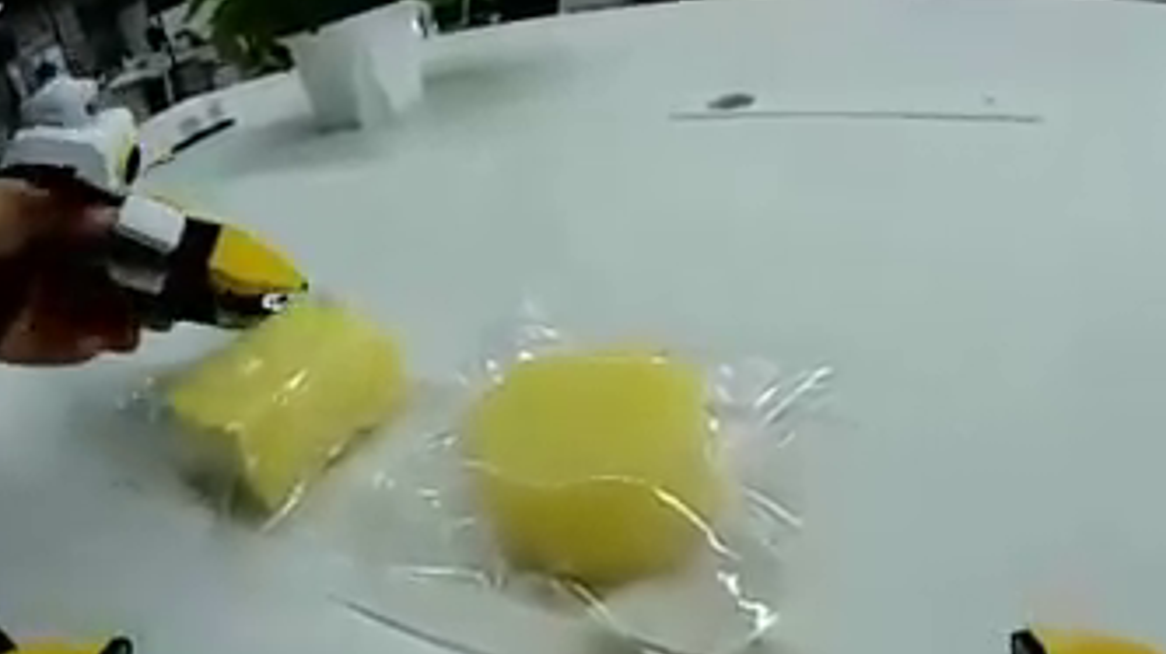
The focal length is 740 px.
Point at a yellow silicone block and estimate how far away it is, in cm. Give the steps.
Location: (593, 442)
Edge pixels: (478, 491), (711, 443)
Apparent size = sqrt((711 - 478)**2 + (491 - 443)**2) = 238 px
Actual size ~ 7.4 cm
Depth = focal length * actual size / apparent size = 740 * 7.4 / 238 = 23.0 cm
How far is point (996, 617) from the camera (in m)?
0.17
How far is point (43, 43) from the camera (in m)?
4.67
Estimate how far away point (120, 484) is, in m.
0.31
